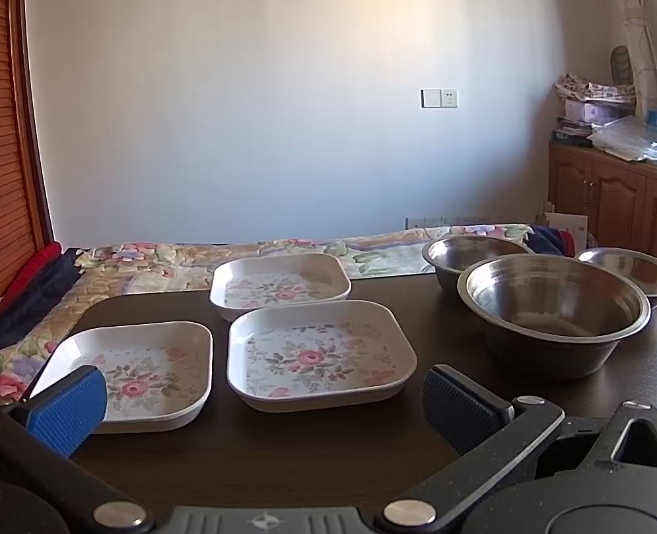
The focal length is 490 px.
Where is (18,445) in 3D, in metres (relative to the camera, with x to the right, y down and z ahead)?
(-0.054, 0.033, 0.071)

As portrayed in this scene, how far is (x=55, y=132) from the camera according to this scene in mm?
2007

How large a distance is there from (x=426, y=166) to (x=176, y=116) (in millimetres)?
1152

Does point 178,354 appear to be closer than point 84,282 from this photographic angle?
Yes

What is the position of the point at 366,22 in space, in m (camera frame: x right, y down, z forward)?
(0.192, -1.066, 1.979)

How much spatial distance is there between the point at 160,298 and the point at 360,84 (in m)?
1.771

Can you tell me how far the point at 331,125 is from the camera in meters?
2.119

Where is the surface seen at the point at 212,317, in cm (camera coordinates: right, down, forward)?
(-11.8, 5.3, 49.6)

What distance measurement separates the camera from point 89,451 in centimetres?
29.8

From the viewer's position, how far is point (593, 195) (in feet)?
6.148

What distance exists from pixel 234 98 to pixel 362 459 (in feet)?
6.535

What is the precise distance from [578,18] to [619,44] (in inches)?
9.87

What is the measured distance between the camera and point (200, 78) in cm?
200.1

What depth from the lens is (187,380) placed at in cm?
38.0

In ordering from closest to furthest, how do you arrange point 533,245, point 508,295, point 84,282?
point 508,295
point 84,282
point 533,245

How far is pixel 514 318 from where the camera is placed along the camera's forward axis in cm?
44.1

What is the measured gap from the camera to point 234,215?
221.6 cm

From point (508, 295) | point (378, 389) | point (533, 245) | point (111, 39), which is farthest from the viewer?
point (111, 39)

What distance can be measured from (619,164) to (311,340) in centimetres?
175.5

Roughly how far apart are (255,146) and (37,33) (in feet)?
3.963

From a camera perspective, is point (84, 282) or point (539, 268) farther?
point (84, 282)

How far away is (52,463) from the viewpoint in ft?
0.224

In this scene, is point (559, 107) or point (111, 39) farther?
point (559, 107)
